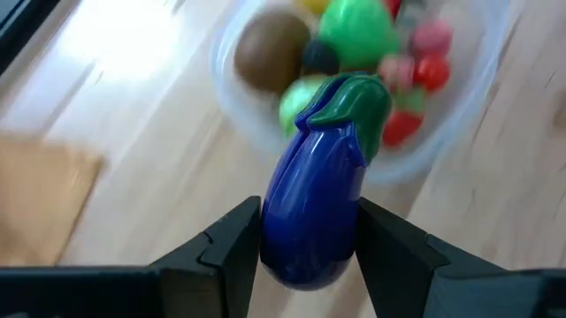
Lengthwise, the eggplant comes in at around 0.069 m.
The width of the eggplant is 0.027 m.
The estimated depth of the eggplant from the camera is 0.084 m.
